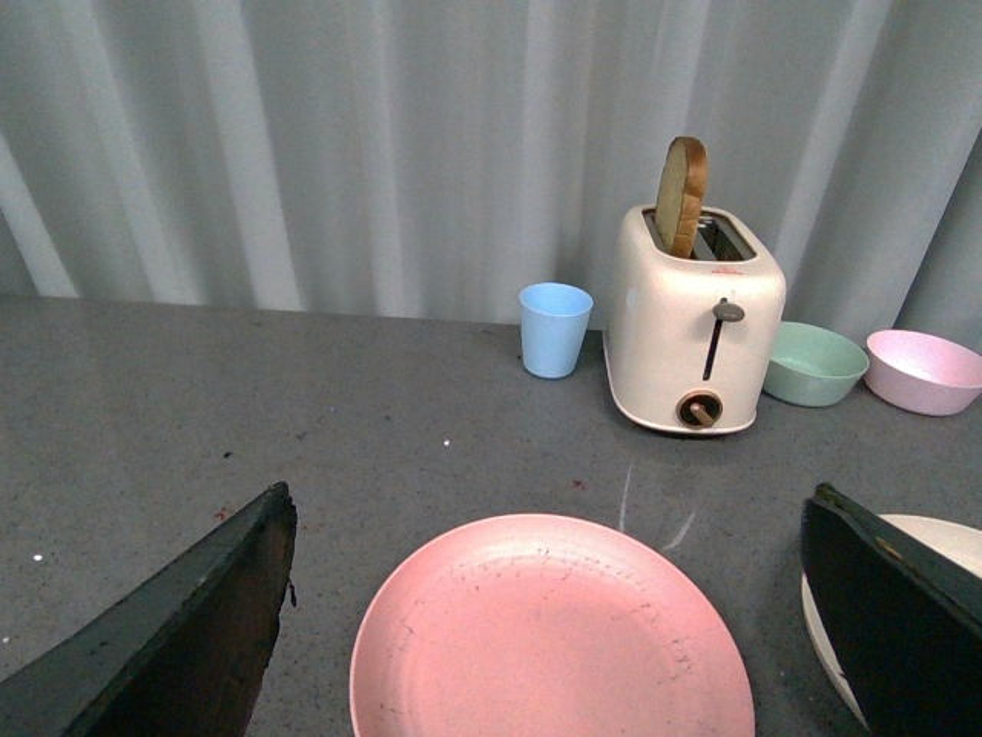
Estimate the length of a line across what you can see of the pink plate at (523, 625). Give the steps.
Physical size ≈ 22.5 cm
Edge pixels: (361, 625), (724, 625)
Size in the image = 724 - 361 = 363 px
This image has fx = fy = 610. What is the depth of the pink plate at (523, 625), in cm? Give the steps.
Distance = focal length × physical size / size in the image = 610 × 22.5 / 363 = 37.8 cm
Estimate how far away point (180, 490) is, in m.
0.50
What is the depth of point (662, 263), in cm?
52.1
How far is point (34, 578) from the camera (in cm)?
42.3
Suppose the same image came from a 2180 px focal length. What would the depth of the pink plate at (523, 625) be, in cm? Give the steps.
Distance = focal length × physical size / size in the image = 2180 × 22.5 / 363 = 135.1 cm
